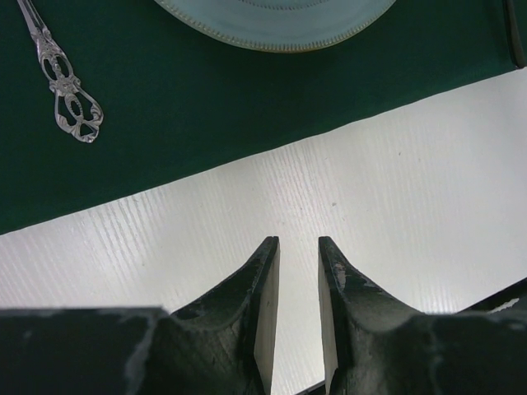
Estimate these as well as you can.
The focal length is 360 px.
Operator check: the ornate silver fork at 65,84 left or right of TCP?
Left.
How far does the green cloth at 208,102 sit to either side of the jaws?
Roughly 5.9 cm left for the green cloth at 208,102.
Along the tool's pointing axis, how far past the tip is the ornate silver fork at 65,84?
Around 10.4 cm to go.
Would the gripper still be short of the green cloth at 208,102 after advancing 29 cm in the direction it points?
No
